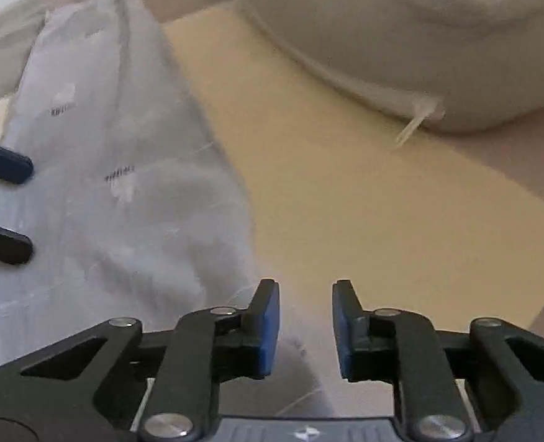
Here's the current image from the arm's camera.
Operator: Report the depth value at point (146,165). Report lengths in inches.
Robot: 9.9 inches.
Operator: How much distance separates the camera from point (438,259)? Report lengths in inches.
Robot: 8.1 inches.
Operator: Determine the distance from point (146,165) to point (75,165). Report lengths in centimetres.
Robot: 4.5 centimetres.
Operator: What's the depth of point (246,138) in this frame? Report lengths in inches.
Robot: 10.4 inches.
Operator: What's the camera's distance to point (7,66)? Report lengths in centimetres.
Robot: 33.0 centimetres.
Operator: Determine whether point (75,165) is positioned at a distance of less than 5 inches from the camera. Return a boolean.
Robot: False
